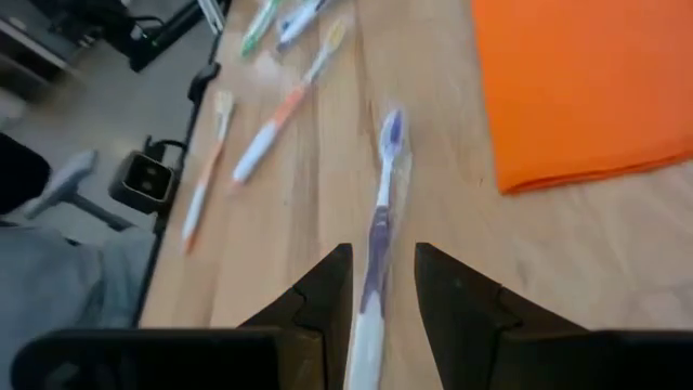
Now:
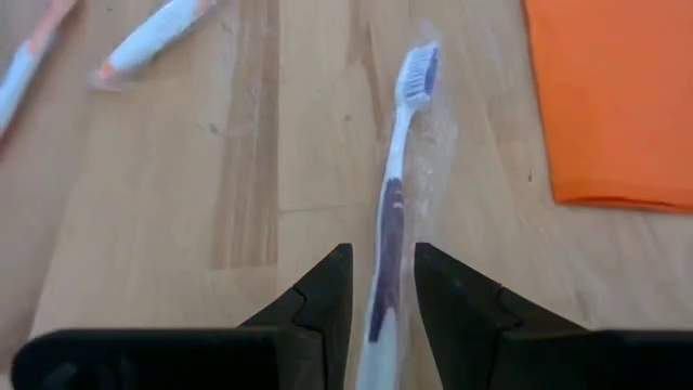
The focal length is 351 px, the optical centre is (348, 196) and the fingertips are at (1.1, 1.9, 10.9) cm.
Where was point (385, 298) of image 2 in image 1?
[372, 282]
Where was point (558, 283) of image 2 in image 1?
[503, 257]
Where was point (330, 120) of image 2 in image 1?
[348, 178]
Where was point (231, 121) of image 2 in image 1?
[294, 195]
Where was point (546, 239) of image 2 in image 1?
[493, 224]
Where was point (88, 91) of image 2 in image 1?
[226, 197]
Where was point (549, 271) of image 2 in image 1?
[496, 249]
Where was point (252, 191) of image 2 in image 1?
[306, 236]
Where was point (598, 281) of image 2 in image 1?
[536, 251]
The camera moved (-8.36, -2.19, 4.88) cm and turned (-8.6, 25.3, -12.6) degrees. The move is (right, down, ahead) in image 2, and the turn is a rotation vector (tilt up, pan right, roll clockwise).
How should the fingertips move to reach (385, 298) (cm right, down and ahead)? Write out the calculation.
Same point in image 1: (372, 282)
Lens distortion: small
Without the rotation = (372, 282) rotated by (8.6, -25.3, 12.6) degrees = (198, 217)
Disparity in x = 198 - 385 = -187 px
Pixels from centre = 198 - 348 = -150 px
Depth = (focal length · move right - pixels from centre · move ahead) / disparity = (351 · (-8.36) - (-150) · 4.88) / (-187) = (-2934.36 - (-732)) / (-187) = -2202.36 / (-187) = 11.8 cm
Right of the camera = (x - centre x) · depth / focal length = (385 - 348) · 11.8 / 351 = 1.2 cm
Down from the camera = (y - centre y) · depth / focal length = (298 - 196) · 11.8 / 351 = 3.4 cm
Offset = (right, down, depth) - fingertips = (1.2, 3.4, 11.8) - (1.1, 1.9, 10.9) = (0.1, 1.5, 0.9) cm
Between the fingers? no
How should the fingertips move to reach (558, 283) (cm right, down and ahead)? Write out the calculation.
Same point in image 1: (503, 257)
Lens distortion: small
Without the rotation = (503, 257) rotated by (8.6, -25.3, 12.6) degrees = (329, 214)
Disparity in x = 329 - 558 = -229 px
Pixels from centre = 329 - 348 = -19 px
Depth = (focal length · move right - pixels from centre · move ahead) / disparity = (351 · (-8.36) - (-19) · 4.88) / (-229) = (-2934.36 - (-92.72)) / (-229) = -2841.64 / (-229) = 12.4 cm
Right of the camera = (x - centre x) · depth / focal length = (558 - 348) · 12.4 / 351 = 7.4 cm
Down from the camera = (y - centre y) · depth / focal length = (283 - 196) · 12.4 / 351 = 3.1 cm
Offset = (right, down, depth) - fingertips = (7.4, 3.1, 12.4) - (1.1, 1.9, 10.9) = (6.3, 1.2, 1.5) cm
Between the fingers? no
